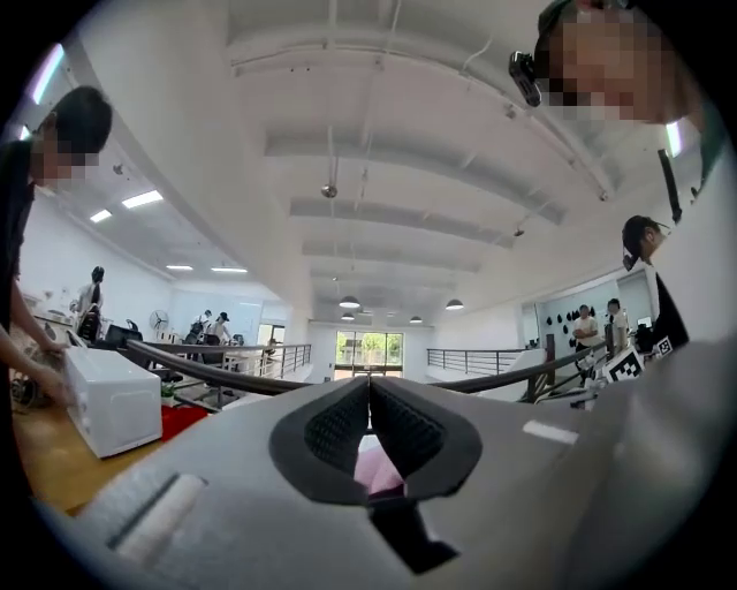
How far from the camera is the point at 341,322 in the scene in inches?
289.93

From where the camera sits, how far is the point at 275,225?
316.2cm

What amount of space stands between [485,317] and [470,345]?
1.220 meters

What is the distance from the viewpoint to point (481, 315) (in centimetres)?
536.0

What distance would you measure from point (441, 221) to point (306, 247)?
375.8 cm

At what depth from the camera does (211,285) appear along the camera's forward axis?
4.929 m

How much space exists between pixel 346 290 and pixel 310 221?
3.582 meters

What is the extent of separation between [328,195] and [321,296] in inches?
224.26

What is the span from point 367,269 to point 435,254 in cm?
229.2

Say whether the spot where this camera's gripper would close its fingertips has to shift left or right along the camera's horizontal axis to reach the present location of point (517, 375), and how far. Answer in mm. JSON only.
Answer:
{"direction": "right", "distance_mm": 1009}

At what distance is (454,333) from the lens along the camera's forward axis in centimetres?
659.1

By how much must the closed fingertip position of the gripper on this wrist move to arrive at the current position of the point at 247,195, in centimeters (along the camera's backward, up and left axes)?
(-186.5, 140.4, 173.4)

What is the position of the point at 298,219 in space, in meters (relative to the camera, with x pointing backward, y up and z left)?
(-3.812, 1.700, 1.675)

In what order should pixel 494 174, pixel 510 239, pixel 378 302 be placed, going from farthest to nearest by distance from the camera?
pixel 378 302, pixel 510 239, pixel 494 174

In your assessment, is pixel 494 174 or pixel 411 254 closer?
pixel 494 174

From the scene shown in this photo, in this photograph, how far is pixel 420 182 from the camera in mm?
2730

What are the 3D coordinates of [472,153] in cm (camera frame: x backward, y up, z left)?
(-192.3, 201.0, -152.2)

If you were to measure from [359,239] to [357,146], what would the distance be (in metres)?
2.607

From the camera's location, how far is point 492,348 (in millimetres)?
4747

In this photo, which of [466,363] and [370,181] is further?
[466,363]

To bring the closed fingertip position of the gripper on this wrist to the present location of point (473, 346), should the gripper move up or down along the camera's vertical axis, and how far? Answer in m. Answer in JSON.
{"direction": "down", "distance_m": 1.948}

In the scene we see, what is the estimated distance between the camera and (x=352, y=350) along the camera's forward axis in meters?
7.226

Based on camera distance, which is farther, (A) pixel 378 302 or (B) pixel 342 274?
(A) pixel 378 302

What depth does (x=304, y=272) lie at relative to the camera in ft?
18.338

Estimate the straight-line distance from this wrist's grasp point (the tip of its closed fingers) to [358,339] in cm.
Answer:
755.6

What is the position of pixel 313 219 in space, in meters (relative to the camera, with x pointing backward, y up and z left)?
(-3.815, 1.675, 1.297)

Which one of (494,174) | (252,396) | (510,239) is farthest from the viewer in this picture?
(510,239)
